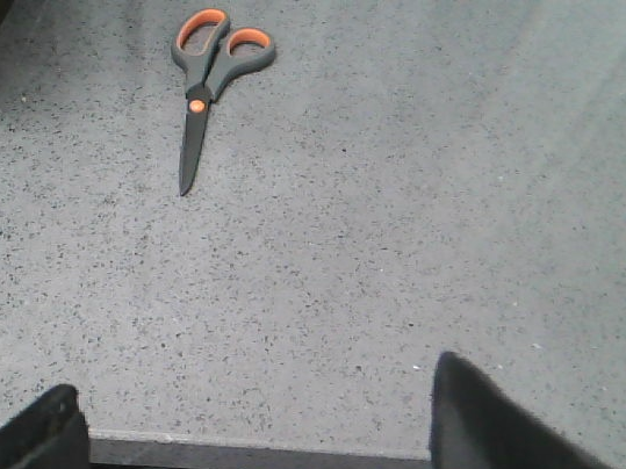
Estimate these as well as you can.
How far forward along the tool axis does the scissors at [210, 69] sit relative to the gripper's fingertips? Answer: 14.4 inches
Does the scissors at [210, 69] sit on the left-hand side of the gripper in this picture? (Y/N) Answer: Y
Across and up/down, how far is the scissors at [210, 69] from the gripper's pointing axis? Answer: left: 1.5 inches / up: 2.3 inches
